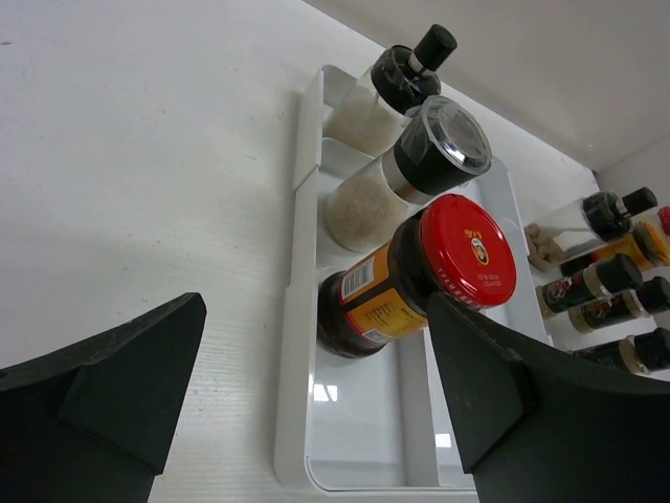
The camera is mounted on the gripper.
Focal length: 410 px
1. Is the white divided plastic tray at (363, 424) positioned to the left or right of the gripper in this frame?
right
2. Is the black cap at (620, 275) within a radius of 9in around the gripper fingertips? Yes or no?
No.
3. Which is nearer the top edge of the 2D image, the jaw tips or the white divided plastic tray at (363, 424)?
The jaw tips.
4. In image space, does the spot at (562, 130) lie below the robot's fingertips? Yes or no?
No.
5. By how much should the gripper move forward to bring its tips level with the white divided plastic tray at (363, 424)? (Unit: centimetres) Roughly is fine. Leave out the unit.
1
